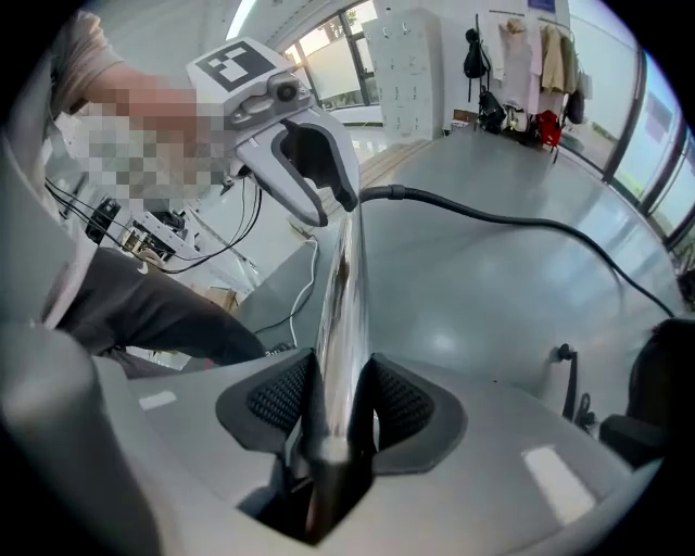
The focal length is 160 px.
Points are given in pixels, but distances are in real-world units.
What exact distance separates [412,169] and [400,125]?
1.734m

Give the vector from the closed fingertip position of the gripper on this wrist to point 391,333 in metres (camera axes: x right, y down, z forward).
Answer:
(0.194, 0.190, 0.513)

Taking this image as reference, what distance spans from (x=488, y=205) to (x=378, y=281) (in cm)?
82.1

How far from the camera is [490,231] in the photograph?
683 mm

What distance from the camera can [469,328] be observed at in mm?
530

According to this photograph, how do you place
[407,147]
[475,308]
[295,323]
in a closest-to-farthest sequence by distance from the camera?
[475,308]
[295,323]
[407,147]

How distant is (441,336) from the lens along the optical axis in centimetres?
55.5

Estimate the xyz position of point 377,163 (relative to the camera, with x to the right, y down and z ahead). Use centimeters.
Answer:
(33.9, -112.2, 149.5)

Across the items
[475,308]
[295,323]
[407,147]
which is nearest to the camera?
[475,308]

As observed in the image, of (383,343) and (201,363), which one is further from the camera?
(201,363)

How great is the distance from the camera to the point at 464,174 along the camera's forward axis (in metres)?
0.930

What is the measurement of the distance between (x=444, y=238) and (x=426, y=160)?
87.1 cm

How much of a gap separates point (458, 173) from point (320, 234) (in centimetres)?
109.0

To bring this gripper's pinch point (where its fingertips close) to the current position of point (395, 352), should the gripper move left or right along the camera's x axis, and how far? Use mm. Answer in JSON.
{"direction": "right", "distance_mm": 203}

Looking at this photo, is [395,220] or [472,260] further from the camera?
[395,220]

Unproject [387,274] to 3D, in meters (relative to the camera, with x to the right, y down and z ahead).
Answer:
(0.197, 0.006, 0.747)

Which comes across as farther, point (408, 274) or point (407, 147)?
point (407, 147)

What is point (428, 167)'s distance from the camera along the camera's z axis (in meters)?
1.062

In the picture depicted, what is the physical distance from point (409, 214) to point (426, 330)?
635mm

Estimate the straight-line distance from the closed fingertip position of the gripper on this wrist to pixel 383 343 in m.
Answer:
0.573

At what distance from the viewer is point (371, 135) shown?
2531mm

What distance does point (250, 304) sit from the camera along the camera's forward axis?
91.4 cm

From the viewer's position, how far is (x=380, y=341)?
61.6 centimetres

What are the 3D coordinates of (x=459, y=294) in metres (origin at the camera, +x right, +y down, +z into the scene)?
(0.481, 0.091, 0.603)

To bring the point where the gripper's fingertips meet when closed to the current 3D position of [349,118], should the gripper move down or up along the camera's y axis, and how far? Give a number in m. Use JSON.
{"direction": "up", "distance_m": 3.550}

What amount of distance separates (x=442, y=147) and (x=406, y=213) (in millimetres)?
1055

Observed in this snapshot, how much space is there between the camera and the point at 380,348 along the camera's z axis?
603 mm
